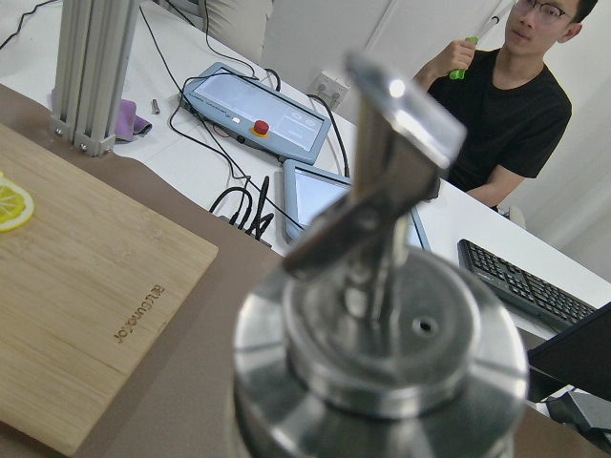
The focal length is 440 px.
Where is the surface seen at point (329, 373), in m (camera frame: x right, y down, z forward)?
(0.007, 0.044, 0.132)

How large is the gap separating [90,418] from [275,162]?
61.6 centimetres

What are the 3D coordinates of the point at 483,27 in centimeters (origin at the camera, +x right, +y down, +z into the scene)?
(80.4, -91.3, 200.4)

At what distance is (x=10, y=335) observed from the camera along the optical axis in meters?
0.336

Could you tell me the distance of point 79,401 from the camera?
326 mm

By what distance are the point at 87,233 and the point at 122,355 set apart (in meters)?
0.134

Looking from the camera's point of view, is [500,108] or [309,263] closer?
[309,263]

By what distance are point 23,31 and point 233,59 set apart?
18.01 inches

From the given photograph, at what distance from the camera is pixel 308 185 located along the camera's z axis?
81.4cm

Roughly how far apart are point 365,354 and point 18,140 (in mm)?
482

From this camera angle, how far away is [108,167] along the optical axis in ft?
1.667

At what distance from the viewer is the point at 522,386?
137 mm

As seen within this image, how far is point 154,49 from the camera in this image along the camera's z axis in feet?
3.196

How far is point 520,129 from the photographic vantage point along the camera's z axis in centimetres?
129.2

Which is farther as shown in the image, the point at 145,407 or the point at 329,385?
the point at 145,407

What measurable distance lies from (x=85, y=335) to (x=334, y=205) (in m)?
0.311

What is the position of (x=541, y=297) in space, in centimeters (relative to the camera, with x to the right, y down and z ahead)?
(48.4, 14.3, 90.8)

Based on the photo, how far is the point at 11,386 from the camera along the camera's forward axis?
0.313 metres

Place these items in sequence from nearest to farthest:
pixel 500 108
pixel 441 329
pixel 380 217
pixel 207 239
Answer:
pixel 380 217 → pixel 441 329 → pixel 207 239 → pixel 500 108

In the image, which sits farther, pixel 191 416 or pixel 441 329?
pixel 191 416

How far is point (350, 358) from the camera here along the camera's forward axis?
134mm

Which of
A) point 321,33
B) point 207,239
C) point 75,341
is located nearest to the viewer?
point 75,341

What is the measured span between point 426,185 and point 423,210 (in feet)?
3.009
